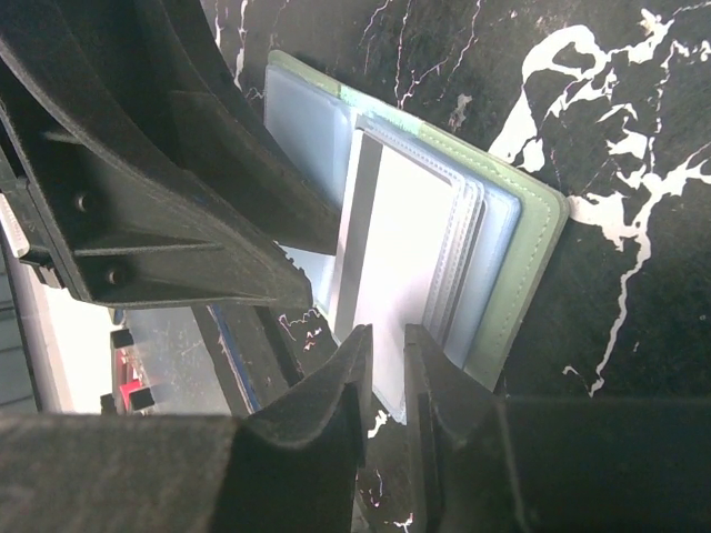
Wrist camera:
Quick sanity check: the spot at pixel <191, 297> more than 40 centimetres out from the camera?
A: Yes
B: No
B
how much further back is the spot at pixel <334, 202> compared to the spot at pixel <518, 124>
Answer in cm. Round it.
6 centimetres
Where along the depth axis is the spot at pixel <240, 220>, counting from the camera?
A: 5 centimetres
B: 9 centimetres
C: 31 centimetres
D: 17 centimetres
D
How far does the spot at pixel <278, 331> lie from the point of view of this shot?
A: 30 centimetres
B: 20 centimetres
A
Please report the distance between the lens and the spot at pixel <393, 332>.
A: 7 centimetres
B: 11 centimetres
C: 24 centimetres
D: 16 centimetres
D
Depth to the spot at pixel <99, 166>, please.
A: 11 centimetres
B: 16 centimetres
B
